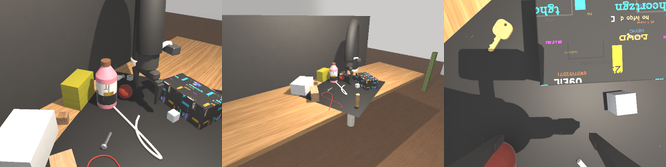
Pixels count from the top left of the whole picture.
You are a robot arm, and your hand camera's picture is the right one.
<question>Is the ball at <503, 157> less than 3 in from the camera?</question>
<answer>No</answer>
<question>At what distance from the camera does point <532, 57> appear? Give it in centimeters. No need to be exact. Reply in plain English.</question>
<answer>The distance from the camera to point <532, 57> is 18 cm.</answer>
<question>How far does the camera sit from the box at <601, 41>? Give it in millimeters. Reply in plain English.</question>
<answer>The depth of the box at <601, 41> is 101 mm.</answer>
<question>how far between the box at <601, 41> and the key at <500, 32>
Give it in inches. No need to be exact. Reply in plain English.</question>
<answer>The Euclidean distance from the box at <601, 41> to the key at <500, 32> measures 5 in.</answer>
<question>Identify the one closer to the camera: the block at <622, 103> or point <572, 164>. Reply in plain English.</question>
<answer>Of the block at <622, 103> and point <572, 164>, the lower depth value goes to the block at <622, 103>.</answer>
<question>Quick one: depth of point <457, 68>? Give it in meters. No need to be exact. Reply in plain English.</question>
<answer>Seen from the camera, point <457, 68> lies at a depth of 0.17 m.</answer>
